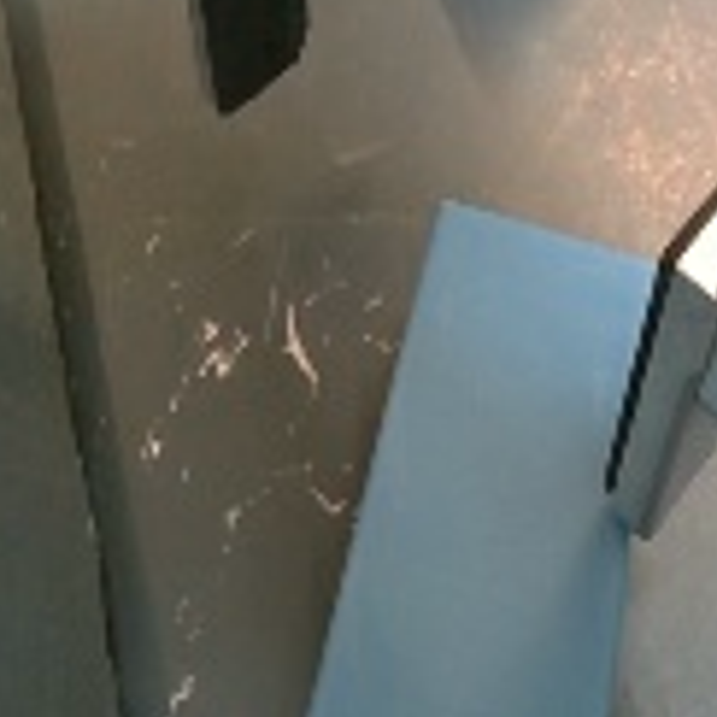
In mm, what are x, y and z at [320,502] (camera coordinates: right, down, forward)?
(-6, 18, 155)

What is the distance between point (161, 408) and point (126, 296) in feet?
0.067

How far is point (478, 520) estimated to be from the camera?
0.128 meters

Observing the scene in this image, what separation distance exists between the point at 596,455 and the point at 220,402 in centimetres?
6.7

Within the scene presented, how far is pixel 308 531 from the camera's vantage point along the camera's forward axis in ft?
0.501

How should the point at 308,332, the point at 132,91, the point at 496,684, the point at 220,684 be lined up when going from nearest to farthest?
the point at 496,684 < the point at 220,684 < the point at 308,332 < the point at 132,91

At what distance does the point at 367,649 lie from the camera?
0.121m

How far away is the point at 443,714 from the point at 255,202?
0.094m

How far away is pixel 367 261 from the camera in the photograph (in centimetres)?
17.7

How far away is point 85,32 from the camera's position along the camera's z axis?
0.205 m

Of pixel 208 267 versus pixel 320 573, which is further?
pixel 208 267

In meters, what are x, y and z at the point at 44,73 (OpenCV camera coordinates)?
(-0.067, -0.045, 0.199)

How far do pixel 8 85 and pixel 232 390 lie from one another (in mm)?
65

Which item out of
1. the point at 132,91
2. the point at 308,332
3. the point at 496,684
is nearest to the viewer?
the point at 496,684

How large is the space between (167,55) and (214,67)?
0.079 feet

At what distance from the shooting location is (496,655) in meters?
0.120

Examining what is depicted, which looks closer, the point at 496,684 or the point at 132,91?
the point at 496,684

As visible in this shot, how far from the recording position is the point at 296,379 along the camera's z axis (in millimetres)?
166

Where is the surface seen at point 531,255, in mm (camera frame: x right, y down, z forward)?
(28, -12, 148)

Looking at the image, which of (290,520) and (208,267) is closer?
(290,520)

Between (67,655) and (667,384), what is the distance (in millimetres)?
87

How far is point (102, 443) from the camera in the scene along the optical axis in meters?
0.160

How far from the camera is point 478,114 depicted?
0.193m
